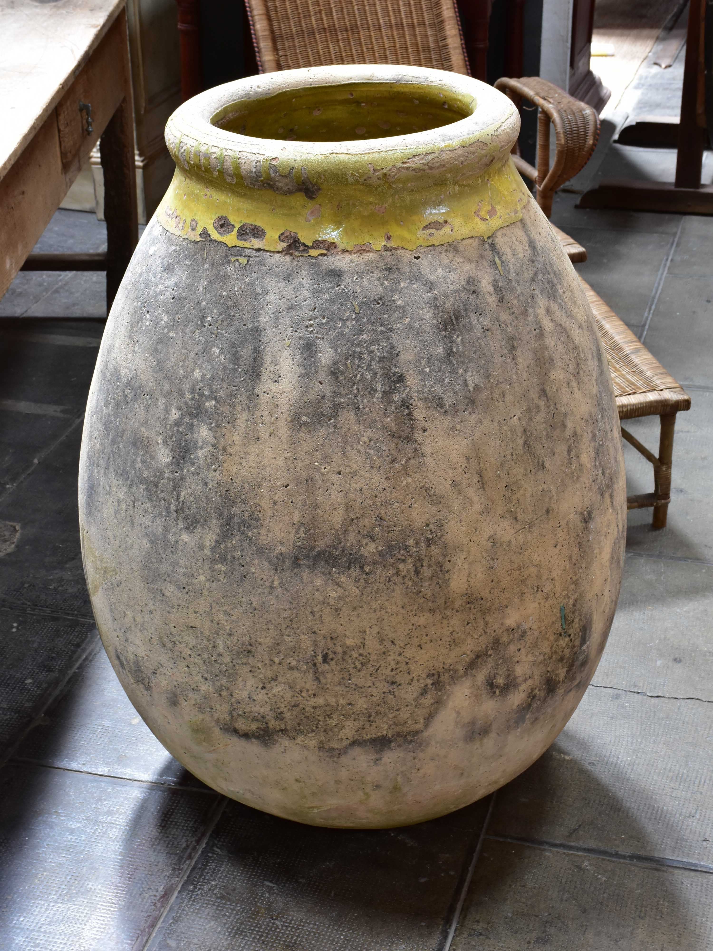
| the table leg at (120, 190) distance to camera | 3.05 meters |
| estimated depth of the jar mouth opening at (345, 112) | 1.95 meters |
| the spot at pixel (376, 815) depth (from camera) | 1.86 meters |
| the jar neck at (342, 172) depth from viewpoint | 1.65 meters |
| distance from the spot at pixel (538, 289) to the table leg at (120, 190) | 1.49 meters |
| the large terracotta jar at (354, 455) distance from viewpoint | 1.67 meters |
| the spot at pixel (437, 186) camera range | 1.68 meters |
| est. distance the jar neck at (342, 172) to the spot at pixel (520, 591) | 0.48 meters |
